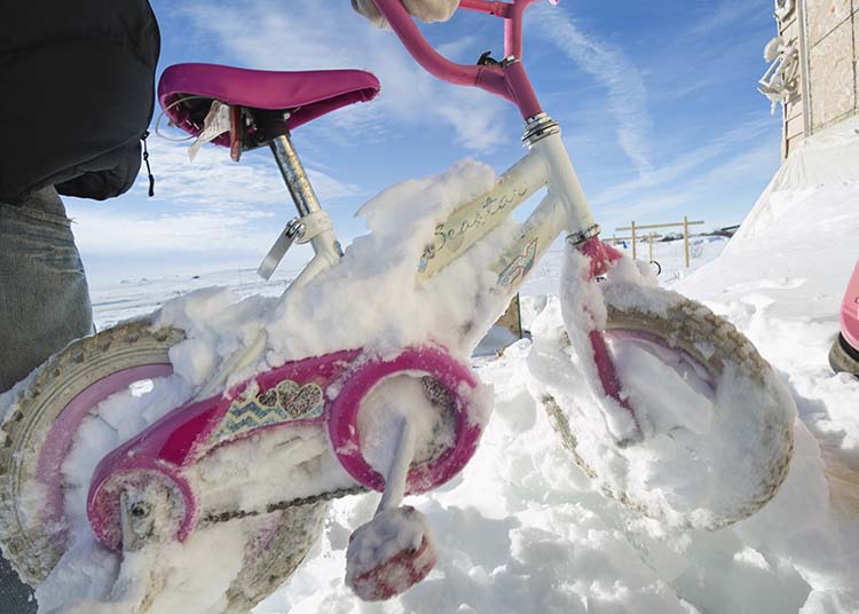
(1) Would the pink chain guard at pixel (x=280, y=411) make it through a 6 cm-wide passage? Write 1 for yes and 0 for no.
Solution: 0
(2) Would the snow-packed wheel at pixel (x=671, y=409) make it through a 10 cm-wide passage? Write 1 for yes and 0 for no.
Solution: 0
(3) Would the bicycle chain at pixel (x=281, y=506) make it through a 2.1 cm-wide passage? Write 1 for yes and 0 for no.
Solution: 1
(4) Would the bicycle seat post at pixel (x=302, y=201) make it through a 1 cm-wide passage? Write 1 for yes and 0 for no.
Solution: 0
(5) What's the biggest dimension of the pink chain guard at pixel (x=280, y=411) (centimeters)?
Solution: about 36.7 cm
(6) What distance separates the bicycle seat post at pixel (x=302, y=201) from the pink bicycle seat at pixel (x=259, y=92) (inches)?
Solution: about 4.5 in
